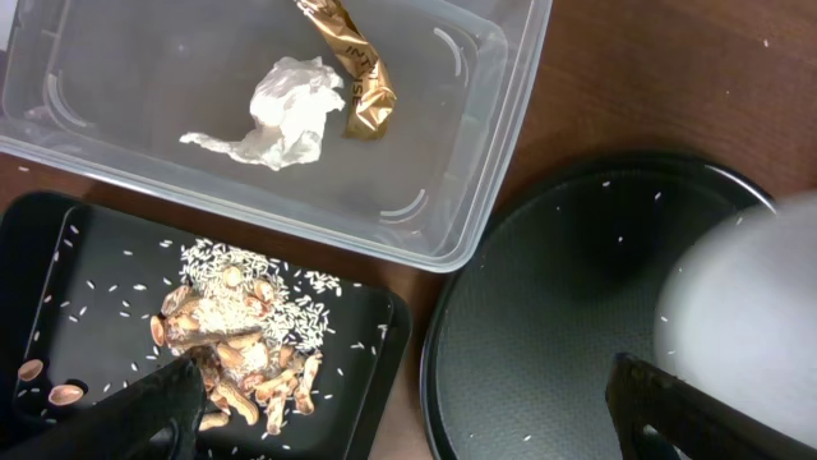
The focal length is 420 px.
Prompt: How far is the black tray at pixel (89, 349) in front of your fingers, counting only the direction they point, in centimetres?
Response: 16.5 cm.

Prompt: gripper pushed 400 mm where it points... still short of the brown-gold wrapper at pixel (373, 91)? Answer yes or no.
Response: No.

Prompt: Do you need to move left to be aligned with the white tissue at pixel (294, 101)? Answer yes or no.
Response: Yes.

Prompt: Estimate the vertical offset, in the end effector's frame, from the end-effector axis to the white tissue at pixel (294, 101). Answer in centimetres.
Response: 3.1 cm up.

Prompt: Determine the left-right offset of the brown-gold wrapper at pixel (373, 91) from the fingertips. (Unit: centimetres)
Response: 2.5 cm to the left.

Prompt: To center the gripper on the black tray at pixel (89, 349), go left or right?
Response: Left.

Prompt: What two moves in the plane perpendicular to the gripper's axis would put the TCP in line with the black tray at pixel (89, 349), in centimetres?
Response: 23.9 cm to the left / 14.3 cm down.

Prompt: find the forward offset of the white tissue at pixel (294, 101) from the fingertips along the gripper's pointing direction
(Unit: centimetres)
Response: 19.9 cm.

